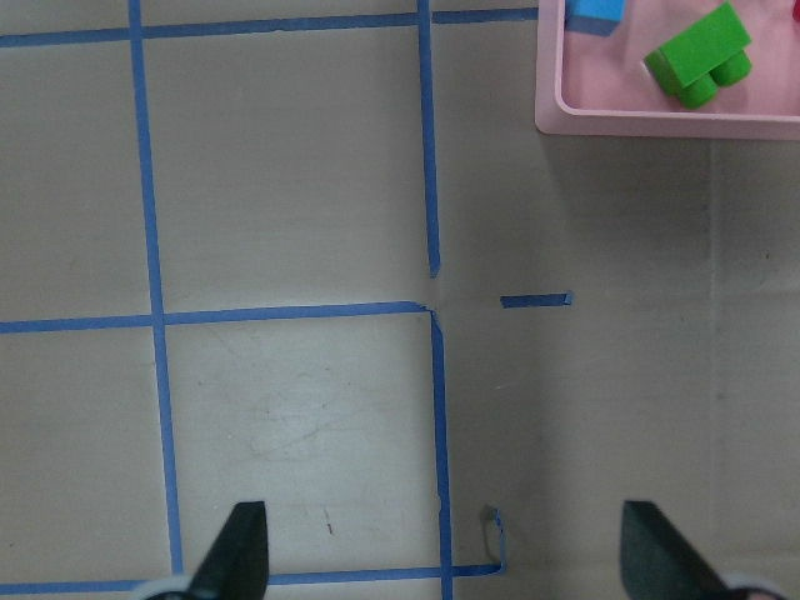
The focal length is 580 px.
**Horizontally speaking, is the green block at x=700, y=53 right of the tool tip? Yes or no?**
Yes.

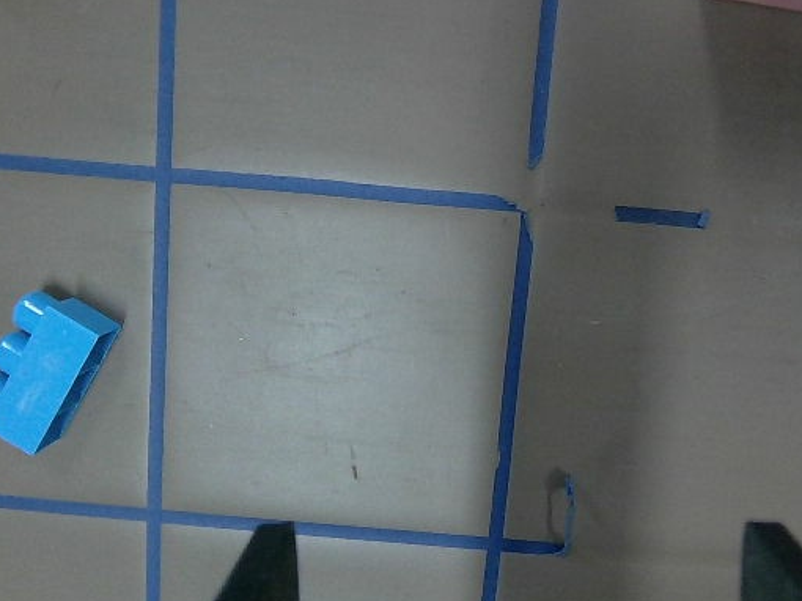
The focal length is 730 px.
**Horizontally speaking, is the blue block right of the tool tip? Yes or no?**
No.

